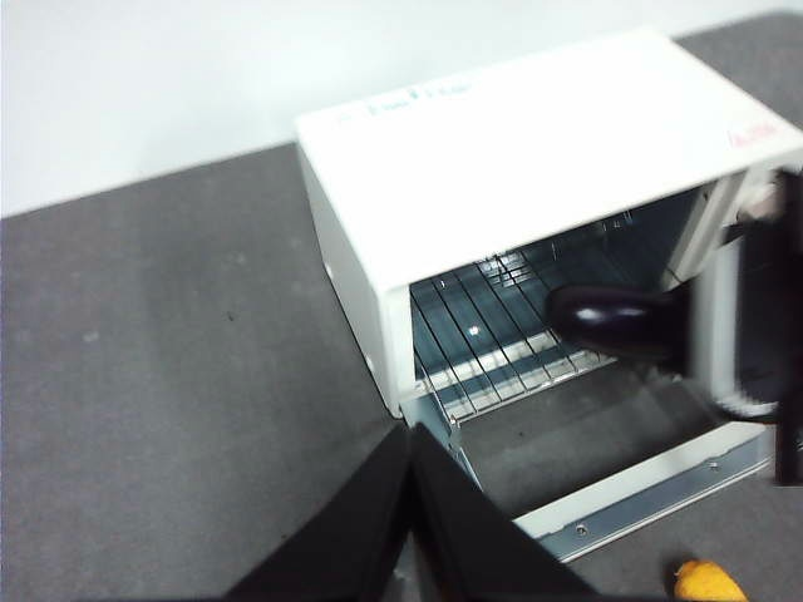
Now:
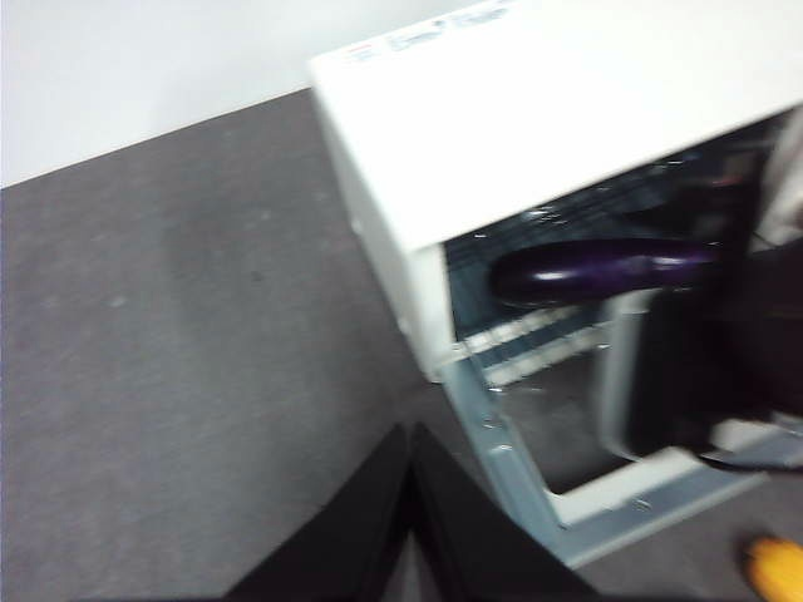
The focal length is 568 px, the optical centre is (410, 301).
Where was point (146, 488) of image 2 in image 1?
[111, 517]
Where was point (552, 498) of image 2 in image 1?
hidden
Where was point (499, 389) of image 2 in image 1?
[458, 422]
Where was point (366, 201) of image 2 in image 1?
[341, 246]
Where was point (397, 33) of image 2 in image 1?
[372, 102]
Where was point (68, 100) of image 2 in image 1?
[55, 145]
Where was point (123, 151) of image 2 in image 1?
[104, 194]
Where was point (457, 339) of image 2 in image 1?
[418, 377]
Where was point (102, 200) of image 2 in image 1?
[80, 239]
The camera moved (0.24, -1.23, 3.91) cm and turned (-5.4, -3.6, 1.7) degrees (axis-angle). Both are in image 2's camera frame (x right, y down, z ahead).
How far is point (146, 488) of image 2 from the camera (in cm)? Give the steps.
In image 1: (111, 517)
Lens distortion: small
Without the rotation = (111, 517) rotated by (5.4, 3.6, -1.7) degrees = (169, 460)
Disparity in y = 460 - 488 = -28 px
Pixels from centre = 460 - 301 = 159 px
Depth = (focal length · move down - pixels from centre · move ahead) / disparity = (568 · (-1.23) - 159 · 3.91) / (-28) = (-698.64 - 621.69) / (-28) = -1320.33 / (-28) = 47.2 cm
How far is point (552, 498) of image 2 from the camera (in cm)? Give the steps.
In image 1: hidden, so can't triangulate
Depth by eye ≈ 39.3 cm
